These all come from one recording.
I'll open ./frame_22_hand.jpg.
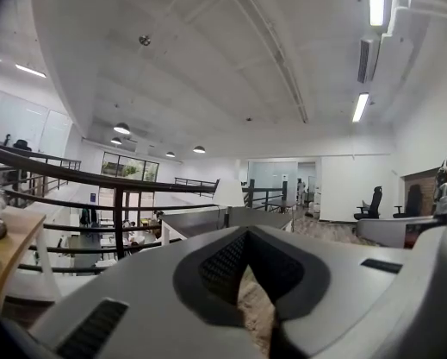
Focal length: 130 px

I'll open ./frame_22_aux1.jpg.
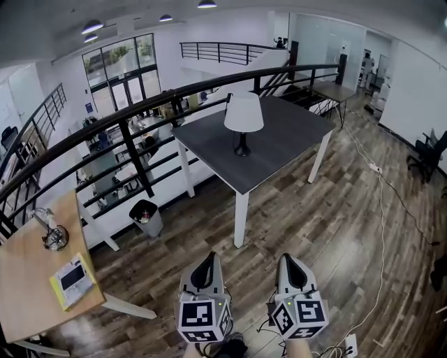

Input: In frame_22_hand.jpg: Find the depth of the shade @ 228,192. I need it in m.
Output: 0.79 m.
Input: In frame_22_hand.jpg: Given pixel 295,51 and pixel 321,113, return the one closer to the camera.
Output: Pixel 295,51.
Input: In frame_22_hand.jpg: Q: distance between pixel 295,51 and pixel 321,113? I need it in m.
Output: 2.50 m.
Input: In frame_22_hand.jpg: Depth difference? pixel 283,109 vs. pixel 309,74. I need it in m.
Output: 1.75 m.
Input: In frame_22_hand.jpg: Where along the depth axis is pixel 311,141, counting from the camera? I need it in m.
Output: 3.66 m.
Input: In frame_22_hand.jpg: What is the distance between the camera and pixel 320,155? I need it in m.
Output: 3.46 m.
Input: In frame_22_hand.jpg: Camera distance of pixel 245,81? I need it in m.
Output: 2.74 m.
